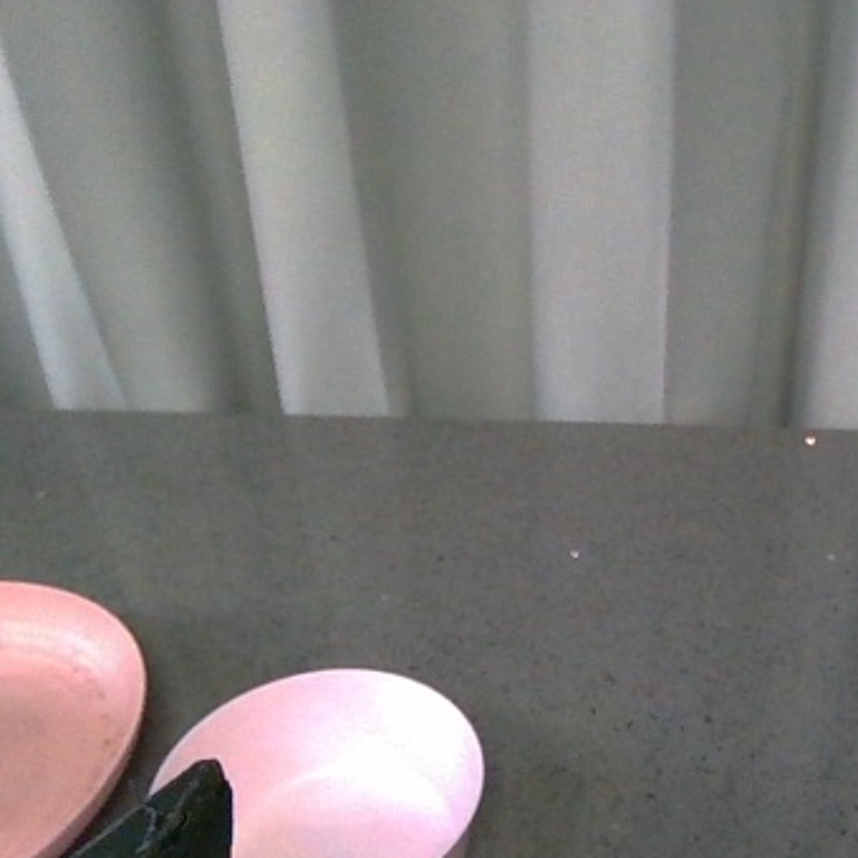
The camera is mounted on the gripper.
Left/right offset of the bowl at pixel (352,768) with respect to the end effector?
1. left by 3.9 in
2. right by 3.9 in
1. left by 3.9 in
Please tell me the depth of the bowl as seen from the camera.
1. 12.0 in
2. 24.0 in
3. 17.0 in
4. 34.0 in
3. 17.0 in
